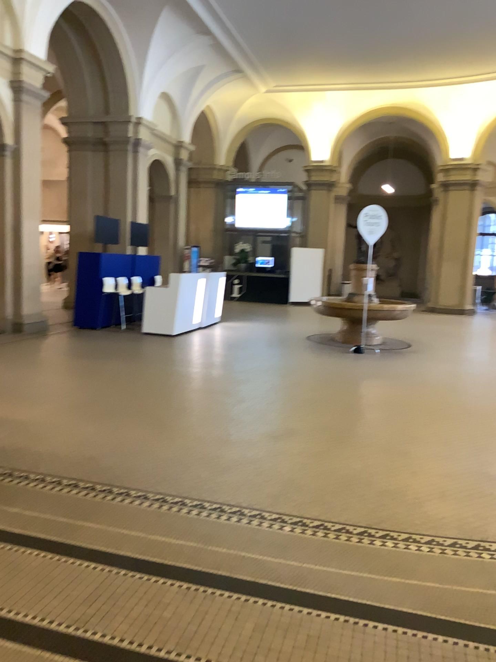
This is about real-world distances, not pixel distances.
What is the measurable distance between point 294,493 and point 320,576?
3.13 feet

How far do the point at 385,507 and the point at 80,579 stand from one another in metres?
1.88

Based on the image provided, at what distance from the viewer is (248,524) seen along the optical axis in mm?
3152

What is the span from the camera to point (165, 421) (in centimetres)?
488

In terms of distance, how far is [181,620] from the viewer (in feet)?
7.50

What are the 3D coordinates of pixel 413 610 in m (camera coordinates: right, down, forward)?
(0.74, 1.27, 2.44)

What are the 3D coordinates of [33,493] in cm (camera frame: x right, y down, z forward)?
(-132, 105, 340)

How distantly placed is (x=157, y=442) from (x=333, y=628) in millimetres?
2388

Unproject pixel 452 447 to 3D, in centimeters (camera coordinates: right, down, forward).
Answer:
(171, 103, 459)

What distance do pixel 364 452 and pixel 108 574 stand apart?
2407 millimetres

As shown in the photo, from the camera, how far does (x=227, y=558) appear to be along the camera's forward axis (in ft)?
9.12

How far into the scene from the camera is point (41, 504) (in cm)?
327

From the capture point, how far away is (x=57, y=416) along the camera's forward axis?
478cm

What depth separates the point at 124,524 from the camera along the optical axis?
3072mm

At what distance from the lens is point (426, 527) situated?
10.5 ft

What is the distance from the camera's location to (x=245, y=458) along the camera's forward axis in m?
4.19
